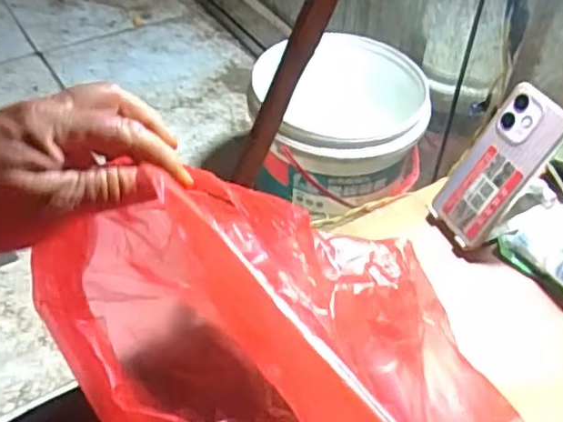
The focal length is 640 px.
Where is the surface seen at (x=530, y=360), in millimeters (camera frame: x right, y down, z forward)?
(228, 137, 574)

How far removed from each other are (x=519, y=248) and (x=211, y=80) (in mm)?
762

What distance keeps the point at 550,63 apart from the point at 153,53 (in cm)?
79.2

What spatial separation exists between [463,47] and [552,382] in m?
0.457

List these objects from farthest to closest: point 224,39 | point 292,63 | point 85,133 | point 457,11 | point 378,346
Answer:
point 224,39
point 457,11
point 292,63
point 378,346
point 85,133

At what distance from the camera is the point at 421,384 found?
396mm

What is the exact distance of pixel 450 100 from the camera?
0.902 metres

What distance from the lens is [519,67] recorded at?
0.778m

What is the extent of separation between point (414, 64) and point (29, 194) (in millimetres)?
707

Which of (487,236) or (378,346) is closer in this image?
(378,346)

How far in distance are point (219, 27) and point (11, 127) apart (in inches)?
42.67

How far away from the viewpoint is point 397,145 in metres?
0.831

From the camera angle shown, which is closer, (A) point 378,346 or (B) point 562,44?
(A) point 378,346

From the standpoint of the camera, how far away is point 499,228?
67.1 centimetres

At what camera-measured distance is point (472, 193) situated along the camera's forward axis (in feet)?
2.137

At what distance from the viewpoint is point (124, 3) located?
4.515ft

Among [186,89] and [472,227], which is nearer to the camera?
[472,227]

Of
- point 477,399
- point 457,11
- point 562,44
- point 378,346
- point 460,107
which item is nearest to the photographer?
point 378,346

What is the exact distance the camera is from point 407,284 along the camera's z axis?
403mm

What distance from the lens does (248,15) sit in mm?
1258

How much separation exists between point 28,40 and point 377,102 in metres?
0.737

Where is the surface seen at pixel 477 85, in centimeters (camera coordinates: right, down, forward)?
(26.6, -17.1, 85.8)

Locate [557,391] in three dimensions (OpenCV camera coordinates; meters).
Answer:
(0.243, 0.159, 0.552)
